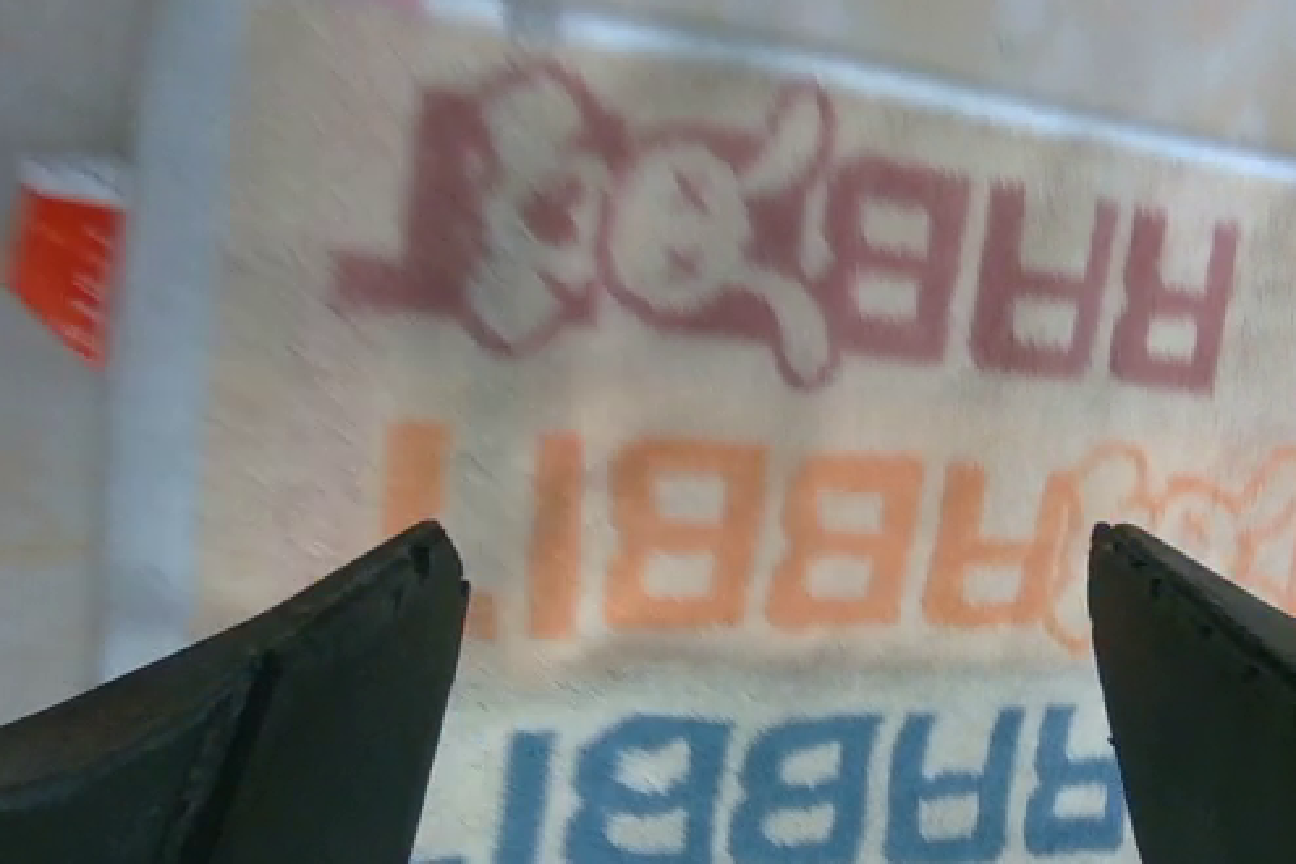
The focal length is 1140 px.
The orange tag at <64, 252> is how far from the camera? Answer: About 18.4 cm from the camera.
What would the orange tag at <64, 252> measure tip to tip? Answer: Probably 2.8 cm.
